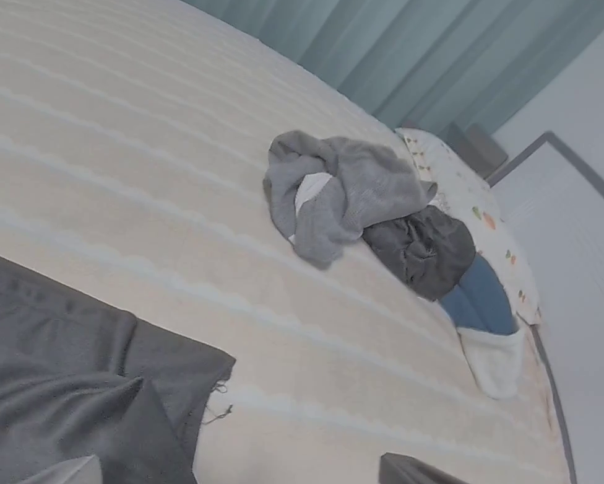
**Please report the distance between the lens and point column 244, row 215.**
It's roughly 34.5 centimetres from the lens.

